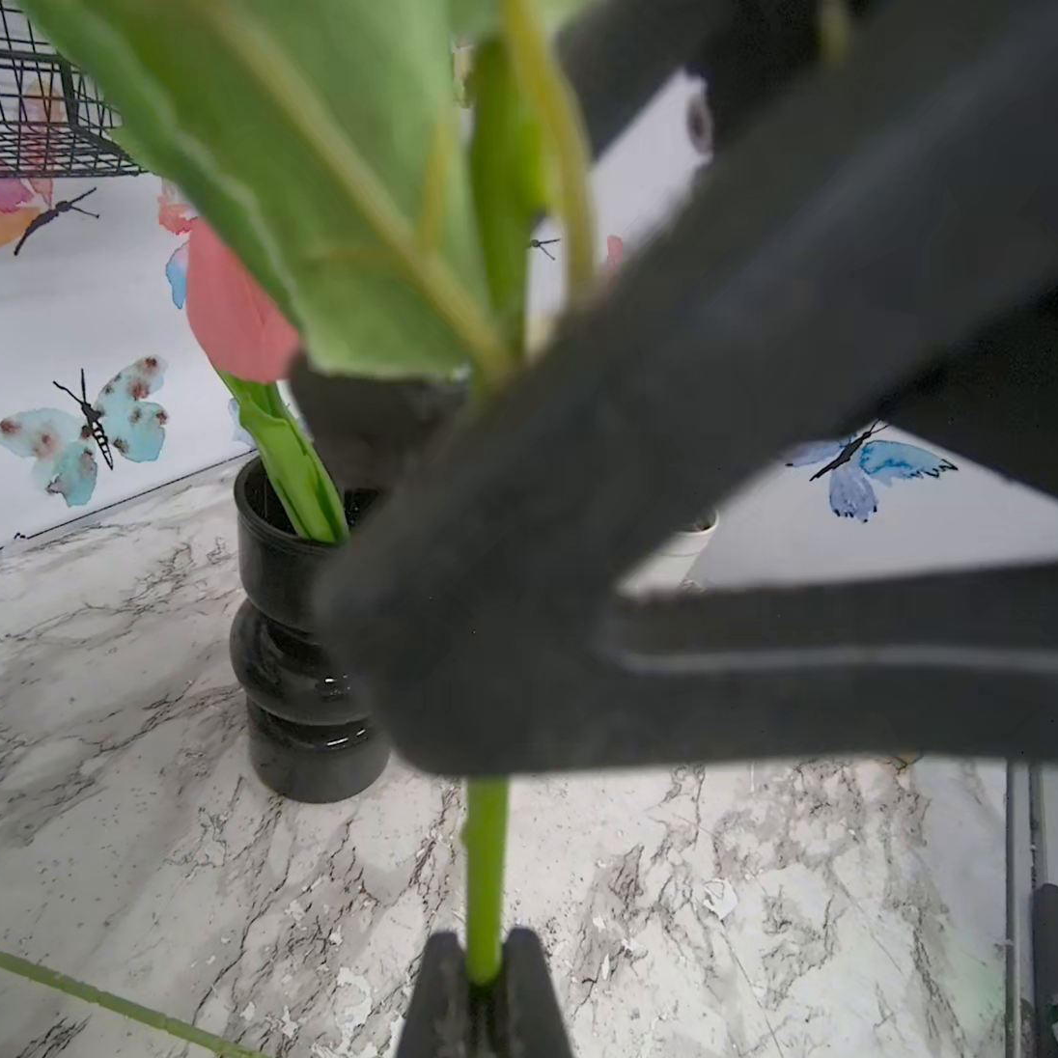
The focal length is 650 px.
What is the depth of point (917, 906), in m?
0.415
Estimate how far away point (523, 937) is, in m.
0.091
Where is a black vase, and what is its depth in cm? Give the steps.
Location: (320, 750)
Edges: (241, 471), (334, 801)
Apparent size = √((334 - 241)² + (801 - 471)²) = 343 px
Real size ≈ 19.2 cm
Distance from the camera = focal length · real size / apparent size = 650 · 19.2 / 343 = 36.4 cm
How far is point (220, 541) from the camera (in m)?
0.561
